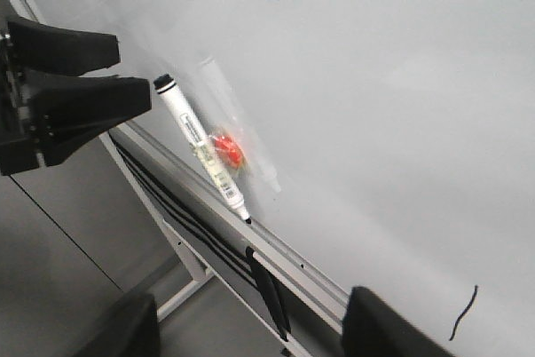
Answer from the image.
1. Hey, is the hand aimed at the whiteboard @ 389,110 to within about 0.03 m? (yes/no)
no
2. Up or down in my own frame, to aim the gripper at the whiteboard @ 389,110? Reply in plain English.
To aim directly at the whiteboard @ 389,110, the end effector must shift, in its own frame, up.
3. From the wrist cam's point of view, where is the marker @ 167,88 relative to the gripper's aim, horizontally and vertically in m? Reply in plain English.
Lining up the fingers on the marker @ 167,88 means moving them 0.057 m to the left and 0.040 m up.
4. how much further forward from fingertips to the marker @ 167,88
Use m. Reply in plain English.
The forward offset of the marker @ 167,88 from the gripper's fingertips along the approach axis is 0.208 m.
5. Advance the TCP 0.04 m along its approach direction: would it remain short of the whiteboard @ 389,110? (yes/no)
yes
